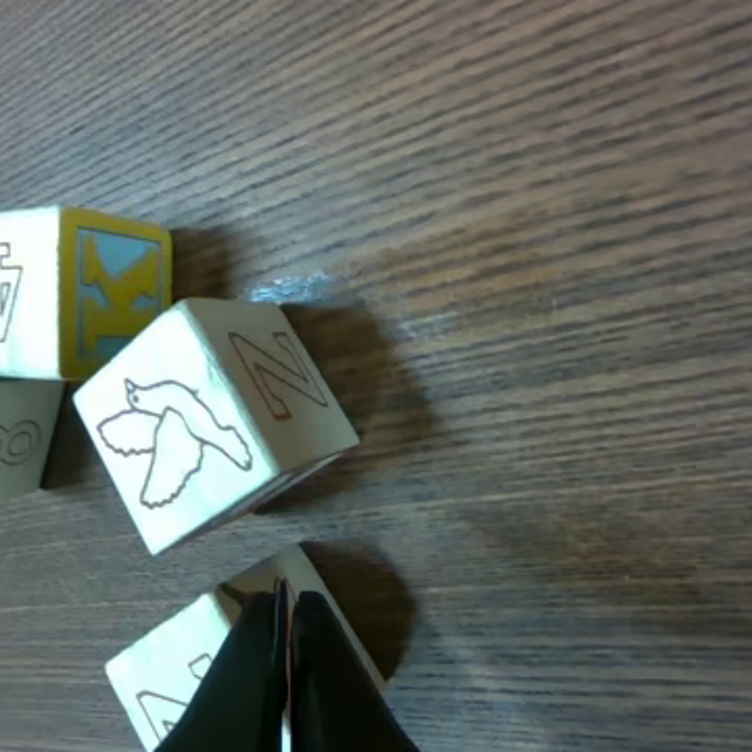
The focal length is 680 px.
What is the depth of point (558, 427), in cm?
10.4
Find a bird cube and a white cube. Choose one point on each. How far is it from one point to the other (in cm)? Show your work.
Bird cube: pixel (207, 408), depth ≈ 10.0 cm
White cube: pixel (157, 669), depth ≈ 10.8 cm
Difference across the image ≈ 4.3 cm
Depth difference = 10.8 - 10.0 = 0.8 cm
Straight-line distance = √(difference across the image² + depth difference²) = √(4.3² + 0.8²) = 4.4 cm
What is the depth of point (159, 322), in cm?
10.3
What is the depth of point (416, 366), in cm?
11.5
